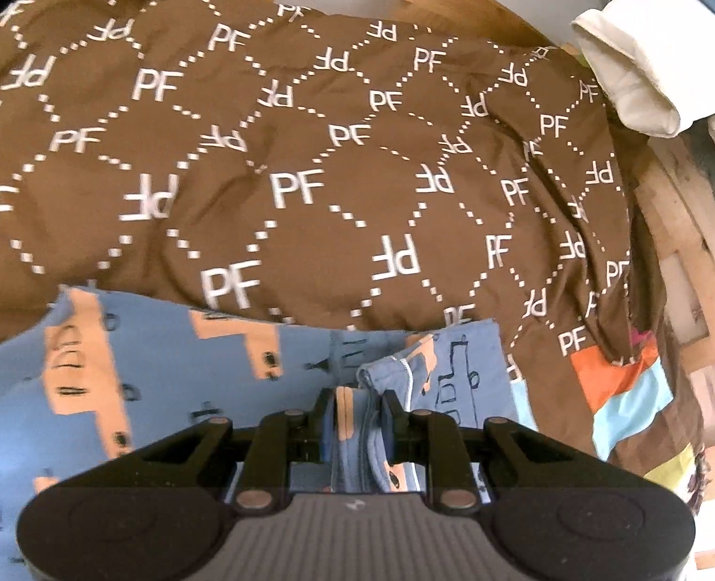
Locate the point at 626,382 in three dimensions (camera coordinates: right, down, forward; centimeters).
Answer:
(29.9, 9.6, 28.9)

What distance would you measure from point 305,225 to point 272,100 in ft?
0.417

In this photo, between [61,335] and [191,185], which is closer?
[61,335]

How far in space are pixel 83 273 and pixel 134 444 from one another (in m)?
0.090

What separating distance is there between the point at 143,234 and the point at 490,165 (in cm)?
28.4

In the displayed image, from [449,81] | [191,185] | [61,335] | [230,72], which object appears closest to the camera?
[61,335]

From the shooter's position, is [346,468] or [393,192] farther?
[393,192]

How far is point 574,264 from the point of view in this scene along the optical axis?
0.276 m

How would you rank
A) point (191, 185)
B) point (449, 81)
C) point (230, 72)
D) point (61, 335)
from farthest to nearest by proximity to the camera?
1. point (449, 81)
2. point (230, 72)
3. point (191, 185)
4. point (61, 335)

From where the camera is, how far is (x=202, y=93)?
8.05 inches

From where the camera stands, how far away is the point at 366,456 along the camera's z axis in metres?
0.135

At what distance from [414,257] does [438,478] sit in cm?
17.1

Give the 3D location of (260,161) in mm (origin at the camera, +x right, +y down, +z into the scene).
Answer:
(-63, -86, 212)

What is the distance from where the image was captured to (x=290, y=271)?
19.6 cm

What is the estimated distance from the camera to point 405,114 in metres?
0.284

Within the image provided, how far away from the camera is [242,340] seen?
176mm

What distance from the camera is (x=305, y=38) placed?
0.824 ft

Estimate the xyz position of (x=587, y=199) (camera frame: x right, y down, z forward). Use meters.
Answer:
(0.239, -0.100, 0.297)

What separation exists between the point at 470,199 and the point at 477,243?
0.119 feet

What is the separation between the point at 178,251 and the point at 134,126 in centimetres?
9.1

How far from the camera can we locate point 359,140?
0.802 feet

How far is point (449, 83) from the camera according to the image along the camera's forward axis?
1.005 feet

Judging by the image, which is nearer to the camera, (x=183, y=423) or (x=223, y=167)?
(x=183, y=423)
